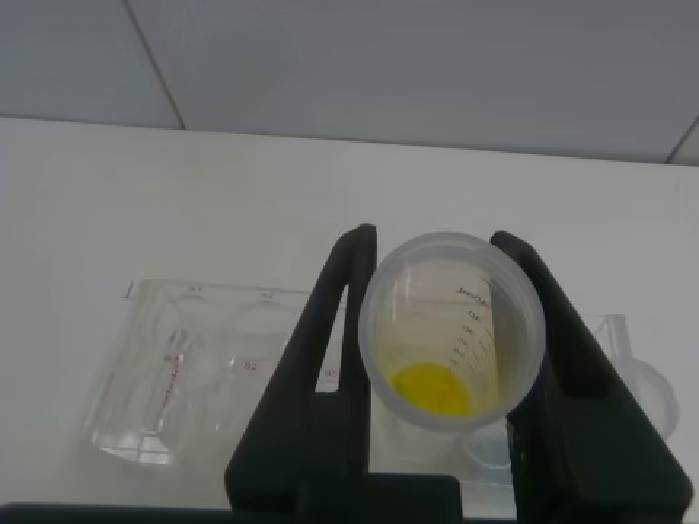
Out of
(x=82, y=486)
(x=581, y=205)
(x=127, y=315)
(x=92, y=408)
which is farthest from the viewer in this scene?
(x=581, y=205)

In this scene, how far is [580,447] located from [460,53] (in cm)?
30.2

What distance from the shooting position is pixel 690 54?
11.19 inches

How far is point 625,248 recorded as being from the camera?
31.8cm

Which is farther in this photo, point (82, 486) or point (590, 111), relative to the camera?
point (590, 111)

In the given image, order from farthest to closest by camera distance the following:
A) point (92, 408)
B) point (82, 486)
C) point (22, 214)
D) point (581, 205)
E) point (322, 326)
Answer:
1. point (22, 214)
2. point (581, 205)
3. point (92, 408)
4. point (82, 486)
5. point (322, 326)

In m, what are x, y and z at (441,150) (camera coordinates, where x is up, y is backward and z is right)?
(0.090, -0.377, 0.075)

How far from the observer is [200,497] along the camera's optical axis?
254 millimetres

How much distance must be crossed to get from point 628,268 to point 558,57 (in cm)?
15.1

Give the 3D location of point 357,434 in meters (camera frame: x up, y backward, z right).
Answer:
(-0.025, -0.070, 0.001)

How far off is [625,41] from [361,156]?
198 millimetres

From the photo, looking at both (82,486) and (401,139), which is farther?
(401,139)

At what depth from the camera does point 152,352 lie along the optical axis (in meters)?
0.300

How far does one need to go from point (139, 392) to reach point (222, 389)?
0.052 metres

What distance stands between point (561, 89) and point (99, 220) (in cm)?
34.3

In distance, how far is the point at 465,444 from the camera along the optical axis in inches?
9.87

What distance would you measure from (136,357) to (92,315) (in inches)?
1.79

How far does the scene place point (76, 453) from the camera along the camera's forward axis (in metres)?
0.271

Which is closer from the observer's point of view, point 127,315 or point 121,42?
point 127,315

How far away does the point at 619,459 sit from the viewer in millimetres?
62

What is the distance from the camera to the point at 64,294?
0.326 meters

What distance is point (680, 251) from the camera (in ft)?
1.030

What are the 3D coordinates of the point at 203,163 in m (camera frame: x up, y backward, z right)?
(0.077, -0.381, -0.113)
